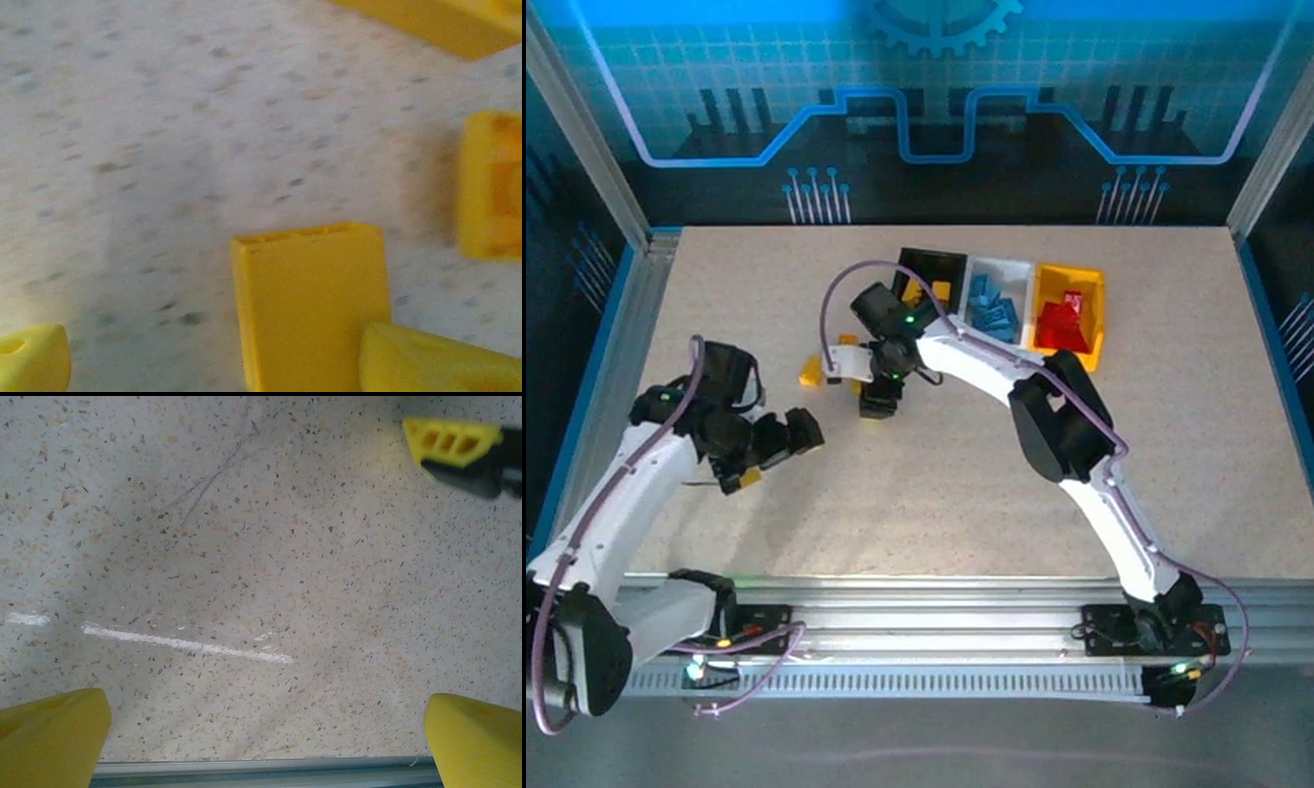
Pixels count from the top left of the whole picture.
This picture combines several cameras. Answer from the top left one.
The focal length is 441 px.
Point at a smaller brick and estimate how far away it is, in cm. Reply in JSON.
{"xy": [513, 184], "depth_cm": 9.2}
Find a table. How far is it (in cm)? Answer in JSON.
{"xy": [70, 77], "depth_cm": 10.2}
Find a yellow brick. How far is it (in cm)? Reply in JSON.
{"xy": [310, 319], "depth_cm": 9.3}
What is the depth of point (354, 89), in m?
0.110
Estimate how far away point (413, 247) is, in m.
0.112
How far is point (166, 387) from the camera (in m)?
0.104
